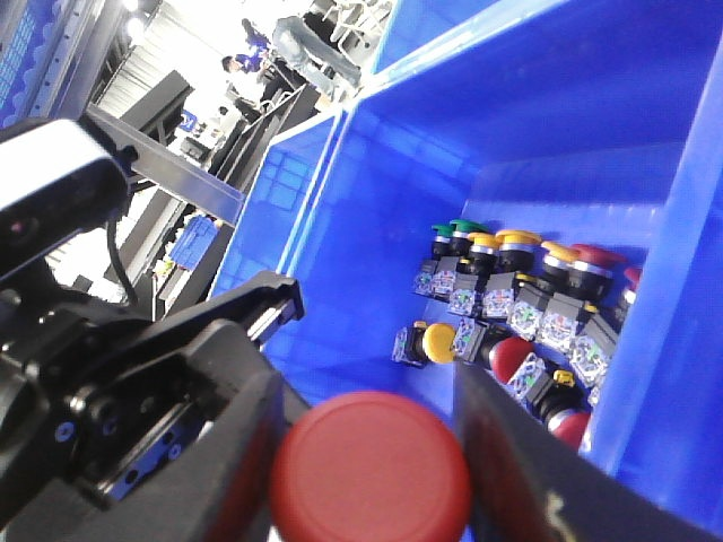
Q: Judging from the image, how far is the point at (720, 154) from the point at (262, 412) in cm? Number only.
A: 17
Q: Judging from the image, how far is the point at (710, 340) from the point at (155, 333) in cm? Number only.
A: 18
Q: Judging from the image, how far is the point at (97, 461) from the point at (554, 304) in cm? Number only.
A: 30
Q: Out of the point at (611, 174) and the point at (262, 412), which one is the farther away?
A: point at (611, 174)
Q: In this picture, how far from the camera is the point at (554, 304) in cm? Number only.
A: 38
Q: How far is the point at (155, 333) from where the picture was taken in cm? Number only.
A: 19
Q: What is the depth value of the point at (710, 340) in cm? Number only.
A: 18
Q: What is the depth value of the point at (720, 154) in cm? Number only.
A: 18
